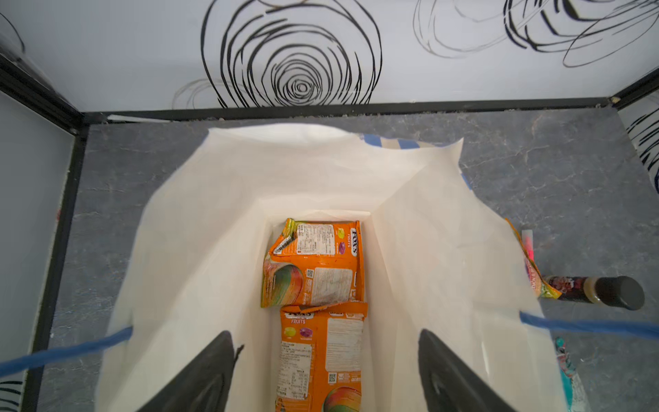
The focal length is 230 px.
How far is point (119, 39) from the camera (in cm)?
34.2
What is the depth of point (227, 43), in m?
0.36
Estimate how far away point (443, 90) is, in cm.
48.8
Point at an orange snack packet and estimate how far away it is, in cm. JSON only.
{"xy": [319, 382], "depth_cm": 30.1}
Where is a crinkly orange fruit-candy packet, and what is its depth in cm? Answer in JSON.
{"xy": [314, 258], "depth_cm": 35.1}
